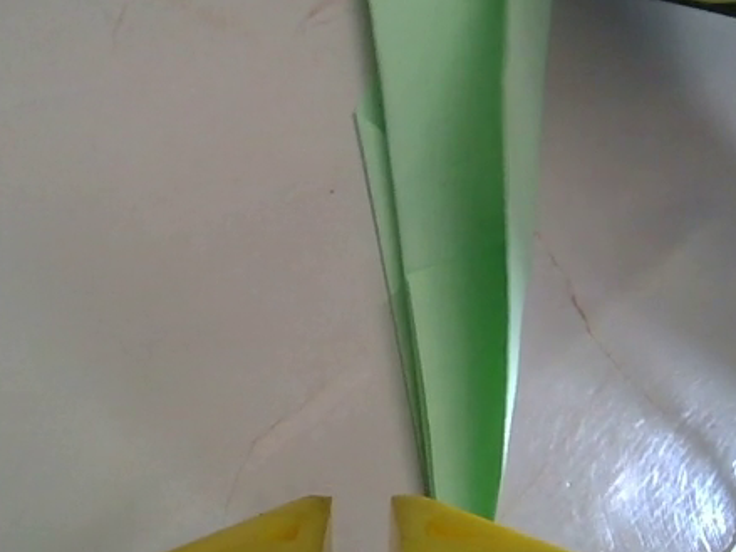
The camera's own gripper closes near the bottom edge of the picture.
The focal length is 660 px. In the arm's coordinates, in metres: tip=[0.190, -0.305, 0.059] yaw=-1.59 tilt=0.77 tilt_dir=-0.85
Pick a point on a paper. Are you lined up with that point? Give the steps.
Paper: at (448, 133)
Where the gripper would land if lowered vertically: (234, 471)
Offset right in the picture ~ 0.056 m
Offset up in the picture ~ 0.074 m
Picture right, in the arm's axes = (cos(yaw), sin(yaw)) = (cos(-1.59), sin(-1.59)) = (-0.019, -1.000)
Picture up, in the arm's axes = (-sin(yaw), cos(yaw)) = (1.000, -0.019)
Move = offset right * picture right + offset up * picture up = 0.056 * (-0.019, -1.000) + 0.074 * (1.000, -0.019) = (0.073, -0.057) m
Target = tip + move = (0.190, -0.305) + (0.073, -0.057) = (0.263, -0.362) m
Distance to move = sqrt(0.073**2 + (-0.057)**2) = 0.093 m
Lined up (within 0.02 m)? 0.093 >= 0.02, so no
